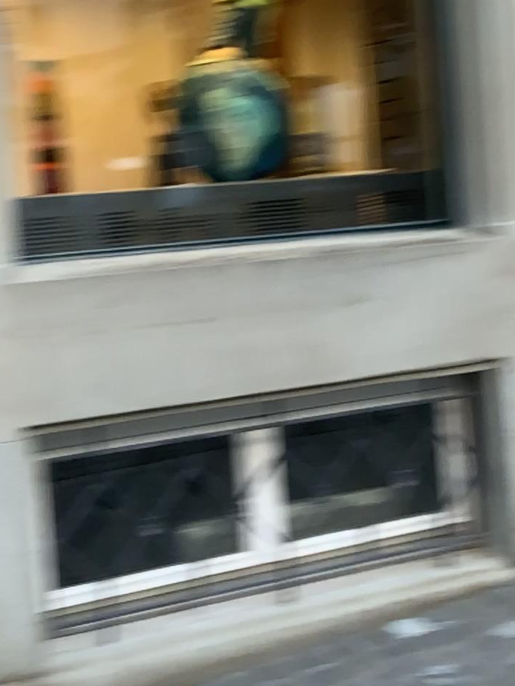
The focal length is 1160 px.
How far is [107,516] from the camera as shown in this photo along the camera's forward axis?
308 centimetres

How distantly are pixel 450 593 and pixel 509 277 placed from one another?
93 centimetres

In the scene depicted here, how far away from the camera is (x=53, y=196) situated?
9.81ft

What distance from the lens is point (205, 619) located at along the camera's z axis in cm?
322

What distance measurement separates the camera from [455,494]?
11.7ft

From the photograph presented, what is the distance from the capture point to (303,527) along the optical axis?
11.2 ft

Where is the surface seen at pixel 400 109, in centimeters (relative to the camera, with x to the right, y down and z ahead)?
(47, -76, 376)

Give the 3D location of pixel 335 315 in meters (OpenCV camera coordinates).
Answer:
(0.22, -0.08, 3.22)

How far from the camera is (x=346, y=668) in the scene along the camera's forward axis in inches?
123

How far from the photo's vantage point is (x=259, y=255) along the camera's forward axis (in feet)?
10.3

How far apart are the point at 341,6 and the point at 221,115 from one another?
1.91 feet

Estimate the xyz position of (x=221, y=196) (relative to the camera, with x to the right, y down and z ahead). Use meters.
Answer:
(-0.11, -0.44, 3.42)

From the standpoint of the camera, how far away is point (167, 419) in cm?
308

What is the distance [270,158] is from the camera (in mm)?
3576
